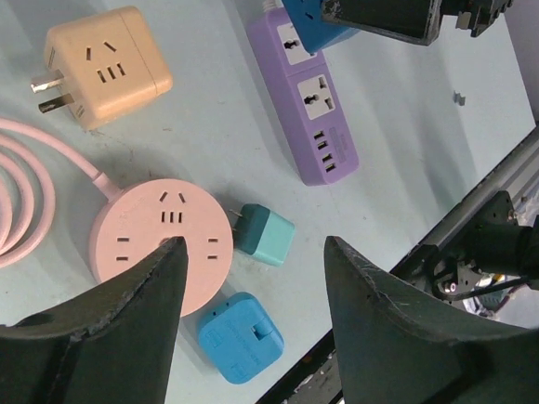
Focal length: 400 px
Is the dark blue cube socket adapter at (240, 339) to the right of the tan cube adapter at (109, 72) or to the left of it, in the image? right
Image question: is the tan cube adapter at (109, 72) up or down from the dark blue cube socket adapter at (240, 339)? up
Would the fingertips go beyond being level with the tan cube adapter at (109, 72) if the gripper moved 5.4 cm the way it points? no
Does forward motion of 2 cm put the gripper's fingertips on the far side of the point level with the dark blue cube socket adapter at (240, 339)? no
